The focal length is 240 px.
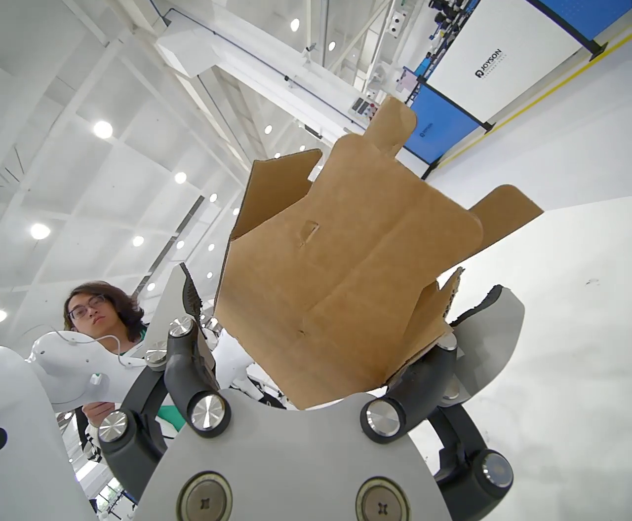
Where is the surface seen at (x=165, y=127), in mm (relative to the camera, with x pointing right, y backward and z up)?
(-2463, -4126, 2178)

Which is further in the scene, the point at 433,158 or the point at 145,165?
the point at 145,165

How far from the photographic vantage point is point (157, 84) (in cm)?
373.4

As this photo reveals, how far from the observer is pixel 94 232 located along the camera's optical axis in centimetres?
396.3

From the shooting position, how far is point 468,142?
3176 mm

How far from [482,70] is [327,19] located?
312.4cm

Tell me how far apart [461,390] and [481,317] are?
2.6 cm

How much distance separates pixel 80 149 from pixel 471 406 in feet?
16.311

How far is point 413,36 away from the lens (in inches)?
150.78

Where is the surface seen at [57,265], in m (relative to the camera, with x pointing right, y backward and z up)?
(-4.054, -3.723, -0.241)

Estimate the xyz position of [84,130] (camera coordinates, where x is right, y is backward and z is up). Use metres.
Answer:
(-3.191, -3.276, 1.748)

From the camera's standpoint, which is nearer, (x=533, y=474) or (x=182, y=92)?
(x=533, y=474)

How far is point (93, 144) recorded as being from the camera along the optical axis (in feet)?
11.388

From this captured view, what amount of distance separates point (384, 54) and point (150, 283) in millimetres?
6503

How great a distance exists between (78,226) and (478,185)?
5.538 metres

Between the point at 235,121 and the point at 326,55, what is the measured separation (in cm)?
218.6

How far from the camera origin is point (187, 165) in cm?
467.6

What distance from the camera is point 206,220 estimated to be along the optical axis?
5158 millimetres

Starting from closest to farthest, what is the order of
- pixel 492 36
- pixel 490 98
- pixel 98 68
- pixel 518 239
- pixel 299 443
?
pixel 299 443 < pixel 518 239 < pixel 492 36 < pixel 490 98 < pixel 98 68

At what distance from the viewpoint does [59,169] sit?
10.676 feet

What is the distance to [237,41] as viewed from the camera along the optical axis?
3208 millimetres

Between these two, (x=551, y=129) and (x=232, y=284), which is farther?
(x=551, y=129)

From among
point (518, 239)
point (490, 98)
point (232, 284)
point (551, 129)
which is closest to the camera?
point (232, 284)
